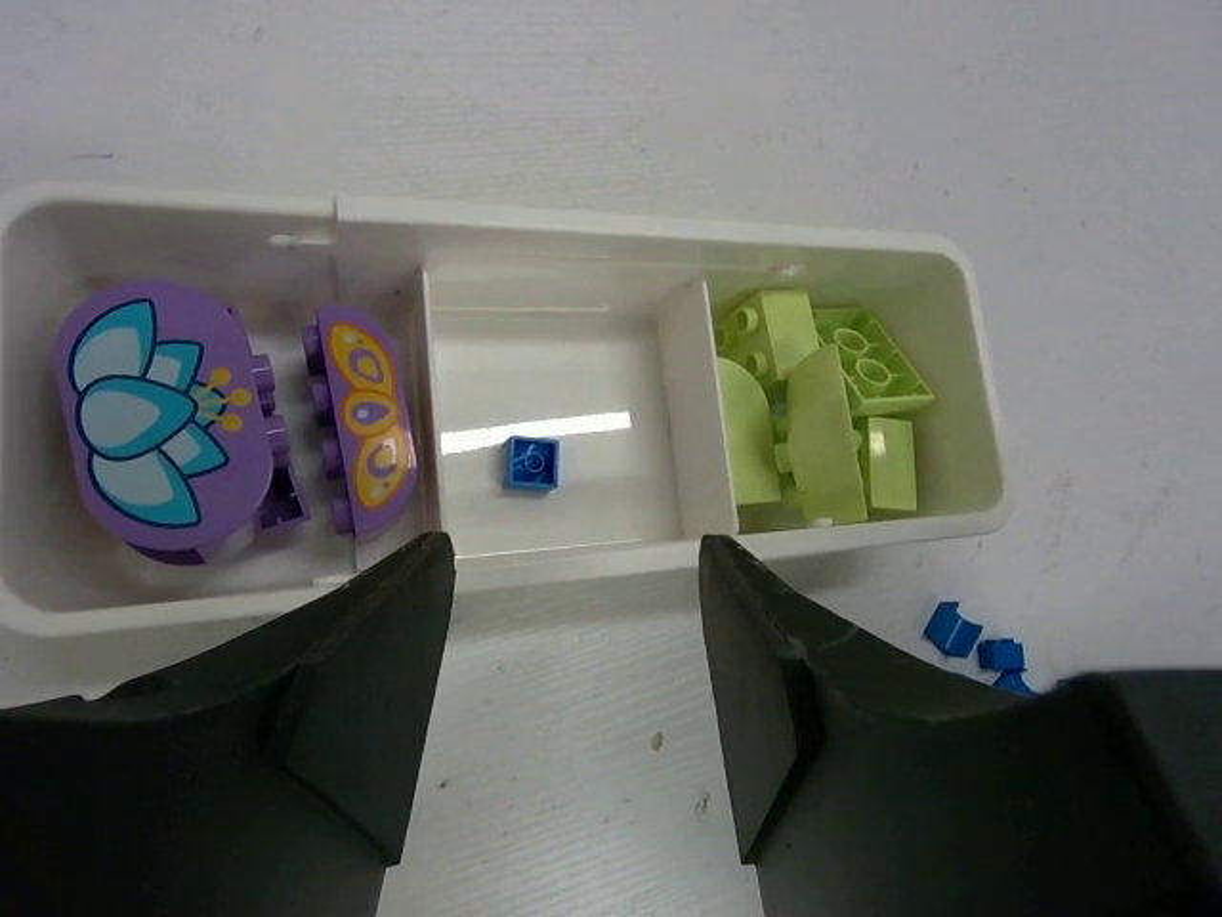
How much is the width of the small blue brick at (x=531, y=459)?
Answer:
It measures about 1.6 centimetres.
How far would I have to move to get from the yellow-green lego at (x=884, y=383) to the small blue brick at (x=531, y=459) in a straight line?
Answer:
It's about 12.2 centimetres.
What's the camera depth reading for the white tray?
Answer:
Estimated at 25.0 centimetres.
